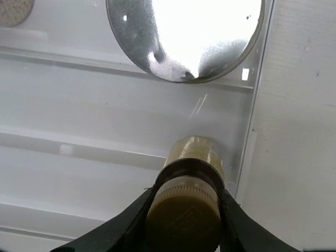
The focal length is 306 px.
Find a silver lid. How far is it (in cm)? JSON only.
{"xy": [185, 18], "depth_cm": 10.9}
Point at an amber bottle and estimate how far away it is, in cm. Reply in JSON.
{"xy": [185, 212], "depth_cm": 11.3}
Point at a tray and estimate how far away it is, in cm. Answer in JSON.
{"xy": [67, 181], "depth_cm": 30.7}
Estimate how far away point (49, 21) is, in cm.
25.5
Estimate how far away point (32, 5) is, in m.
0.251
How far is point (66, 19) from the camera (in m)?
0.253
